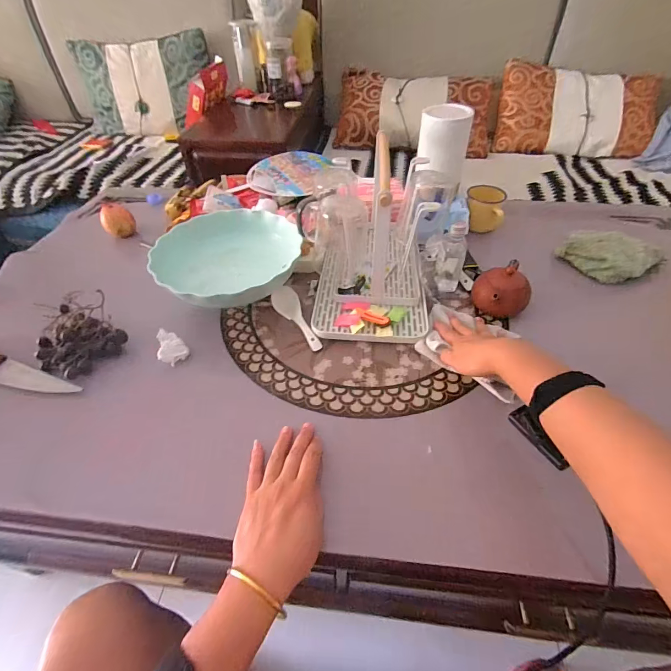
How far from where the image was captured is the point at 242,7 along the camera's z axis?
4.408 ft

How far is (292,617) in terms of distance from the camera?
702mm

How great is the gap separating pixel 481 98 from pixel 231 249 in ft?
3.75

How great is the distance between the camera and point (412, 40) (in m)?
1.32

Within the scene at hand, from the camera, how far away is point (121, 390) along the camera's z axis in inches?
22.72

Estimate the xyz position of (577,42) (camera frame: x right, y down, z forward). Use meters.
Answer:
(0.928, -1.127, 1.364)

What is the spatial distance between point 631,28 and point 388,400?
5.801ft

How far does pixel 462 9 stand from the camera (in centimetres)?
125.4

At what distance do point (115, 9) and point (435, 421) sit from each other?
2.05 meters

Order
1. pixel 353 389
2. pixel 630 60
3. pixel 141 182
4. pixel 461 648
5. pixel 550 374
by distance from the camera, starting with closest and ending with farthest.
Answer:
pixel 550 374 → pixel 353 389 → pixel 461 648 → pixel 141 182 → pixel 630 60

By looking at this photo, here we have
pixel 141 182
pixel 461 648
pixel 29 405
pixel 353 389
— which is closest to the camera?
pixel 353 389

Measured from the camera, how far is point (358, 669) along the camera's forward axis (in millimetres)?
675

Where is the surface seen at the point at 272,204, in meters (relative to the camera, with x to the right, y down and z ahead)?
(-0.126, -0.262, 0.710)

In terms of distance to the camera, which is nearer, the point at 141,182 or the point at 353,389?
the point at 353,389

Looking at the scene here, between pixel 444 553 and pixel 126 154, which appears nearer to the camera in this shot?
pixel 444 553

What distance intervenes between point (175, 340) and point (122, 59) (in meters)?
1.52

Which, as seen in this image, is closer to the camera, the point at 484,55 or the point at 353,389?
the point at 353,389

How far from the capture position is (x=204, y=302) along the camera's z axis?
496 mm

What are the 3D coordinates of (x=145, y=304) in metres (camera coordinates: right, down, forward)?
(-0.299, -0.048, 0.559)

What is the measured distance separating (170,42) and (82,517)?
1565mm

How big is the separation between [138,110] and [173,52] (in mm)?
285

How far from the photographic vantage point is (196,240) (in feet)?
1.97

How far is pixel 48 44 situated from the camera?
150.8 centimetres
